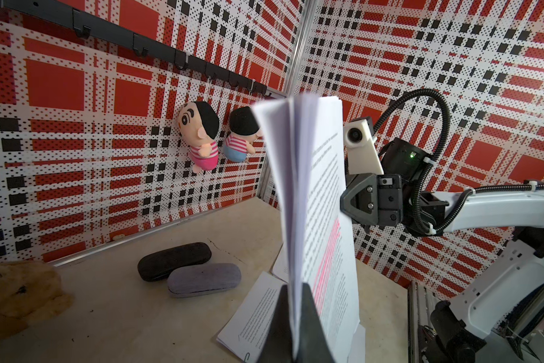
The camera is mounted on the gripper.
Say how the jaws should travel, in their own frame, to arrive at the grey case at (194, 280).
Left 22.0 cm, down 30.4 cm, forward 24.7 cm
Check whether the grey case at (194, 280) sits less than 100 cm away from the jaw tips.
Yes
